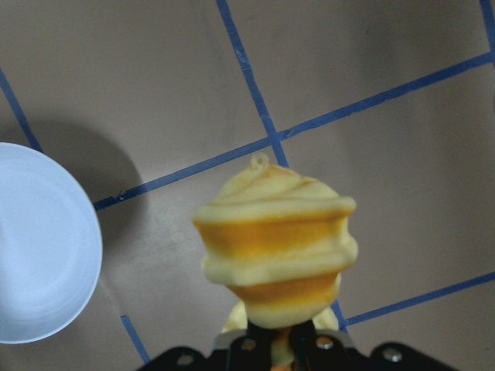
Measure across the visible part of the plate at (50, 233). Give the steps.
True size ~ 19.0 cm
Edges: (51, 159), (51, 335)
Size in pixels = 335 - 159 = 176 px
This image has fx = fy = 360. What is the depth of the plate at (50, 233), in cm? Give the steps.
Depth = focal length * true size / size in pixels = 360 * 19.0 / 176 = 38.9 cm
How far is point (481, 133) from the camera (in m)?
0.38
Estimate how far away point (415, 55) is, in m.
0.36
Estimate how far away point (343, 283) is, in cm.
42.2
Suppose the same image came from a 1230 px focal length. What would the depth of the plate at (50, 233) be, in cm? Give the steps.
Depth = focal length * true size / size in pixels = 1230 * 19.0 / 176 = 132.8 cm
